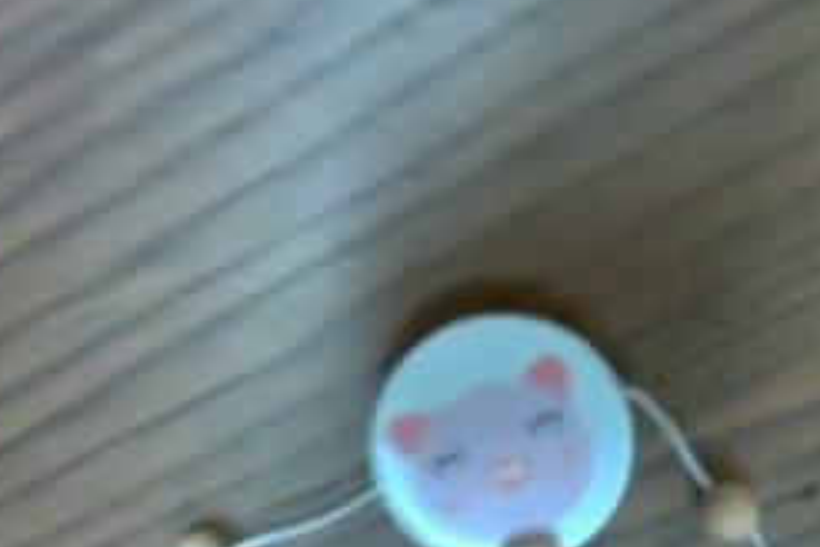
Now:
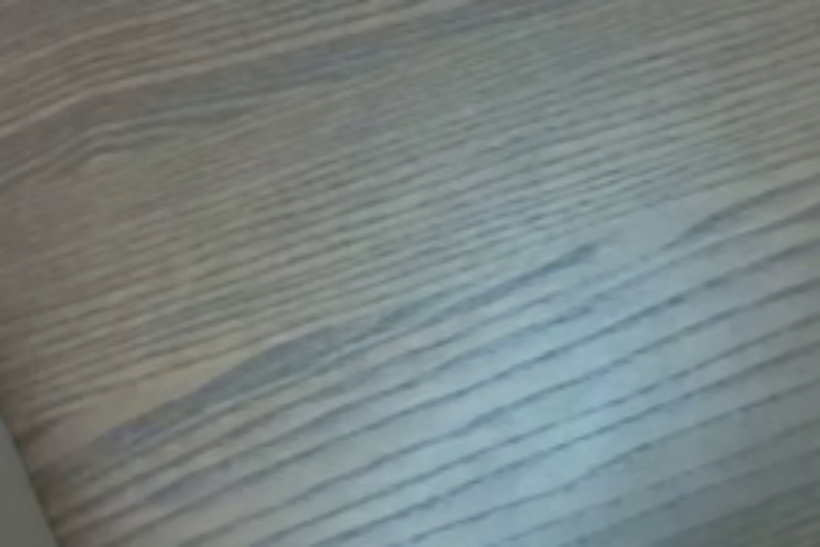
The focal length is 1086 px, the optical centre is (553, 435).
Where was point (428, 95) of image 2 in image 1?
out of view
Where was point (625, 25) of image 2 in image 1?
out of view
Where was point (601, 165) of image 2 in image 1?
out of view
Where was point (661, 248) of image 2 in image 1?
out of view
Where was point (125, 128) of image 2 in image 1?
out of view
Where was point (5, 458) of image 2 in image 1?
out of view
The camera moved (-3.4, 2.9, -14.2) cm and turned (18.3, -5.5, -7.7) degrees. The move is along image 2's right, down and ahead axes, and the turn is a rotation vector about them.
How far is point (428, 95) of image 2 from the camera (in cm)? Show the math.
In image 1: out of view, so can't triangulate
Depth: about 36.0 cm
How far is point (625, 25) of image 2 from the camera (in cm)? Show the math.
In image 1: out of view, so can't triangulate
Depth: about 35.7 cm
